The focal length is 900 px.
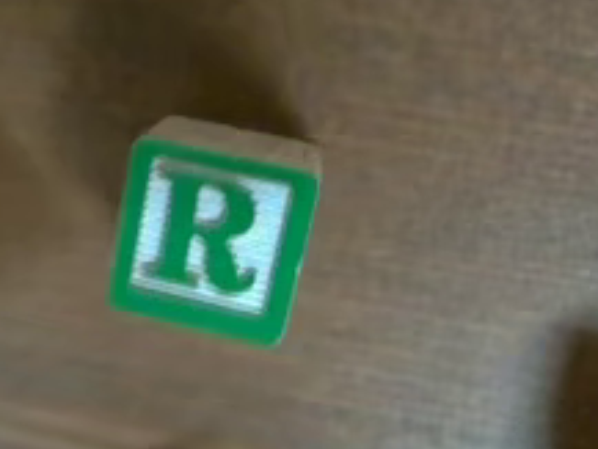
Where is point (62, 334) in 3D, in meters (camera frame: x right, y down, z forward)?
(-0.050, 0.023, 0.182)

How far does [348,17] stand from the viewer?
16.7cm

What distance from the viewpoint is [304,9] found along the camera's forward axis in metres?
0.167

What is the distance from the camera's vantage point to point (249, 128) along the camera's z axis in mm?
172

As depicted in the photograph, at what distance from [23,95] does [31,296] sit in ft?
0.137

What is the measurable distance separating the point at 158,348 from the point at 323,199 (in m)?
0.046

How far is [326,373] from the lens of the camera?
0.603 ft

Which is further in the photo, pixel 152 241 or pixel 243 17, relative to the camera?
pixel 243 17

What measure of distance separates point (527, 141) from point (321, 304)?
48 mm

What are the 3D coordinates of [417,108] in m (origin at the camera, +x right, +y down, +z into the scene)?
(0.021, -0.021, 0.171)

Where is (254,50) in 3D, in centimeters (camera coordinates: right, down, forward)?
(-0.9, -3.2, 16.8)

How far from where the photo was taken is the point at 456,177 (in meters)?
0.174

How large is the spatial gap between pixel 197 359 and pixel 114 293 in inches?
1.60

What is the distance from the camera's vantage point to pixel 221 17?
0.547 feet

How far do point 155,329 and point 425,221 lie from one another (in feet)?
0.188

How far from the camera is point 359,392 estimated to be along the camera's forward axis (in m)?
0.184

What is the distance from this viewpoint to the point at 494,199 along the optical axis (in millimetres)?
175

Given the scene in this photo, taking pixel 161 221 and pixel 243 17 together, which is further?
pixel 243 17

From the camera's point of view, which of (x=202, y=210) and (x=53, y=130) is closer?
(x=202, y=210)

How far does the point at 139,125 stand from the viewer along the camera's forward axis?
17.2 cm
